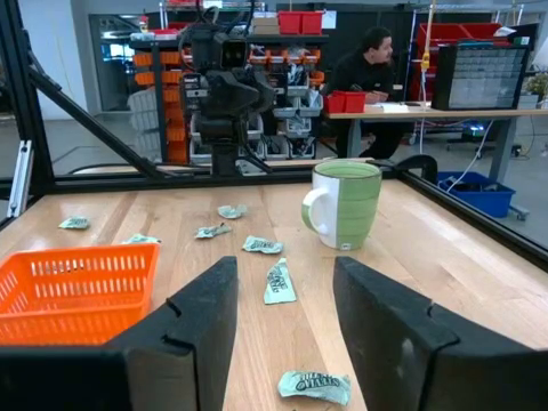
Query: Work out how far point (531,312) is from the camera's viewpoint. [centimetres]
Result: around 38.5 centimetres
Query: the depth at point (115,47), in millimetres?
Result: around 4715 millimetres
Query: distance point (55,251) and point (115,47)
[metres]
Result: around 5.187 metres
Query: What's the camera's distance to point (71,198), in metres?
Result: around 0.676 metres
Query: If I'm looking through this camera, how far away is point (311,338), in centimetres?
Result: around 34.0 centimetres
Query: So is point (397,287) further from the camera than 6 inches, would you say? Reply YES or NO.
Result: NO
